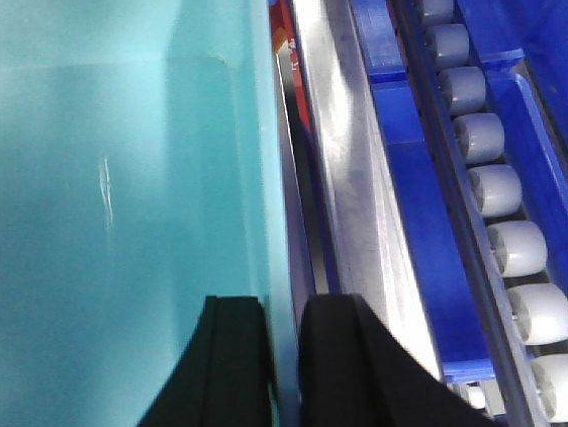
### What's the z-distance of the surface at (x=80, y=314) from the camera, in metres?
0.205m.

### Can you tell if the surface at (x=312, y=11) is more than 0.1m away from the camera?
Yes.

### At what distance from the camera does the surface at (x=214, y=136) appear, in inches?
8.7in.

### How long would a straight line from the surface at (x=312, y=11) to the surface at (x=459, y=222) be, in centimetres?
15.8cm.

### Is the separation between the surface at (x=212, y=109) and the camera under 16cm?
No.

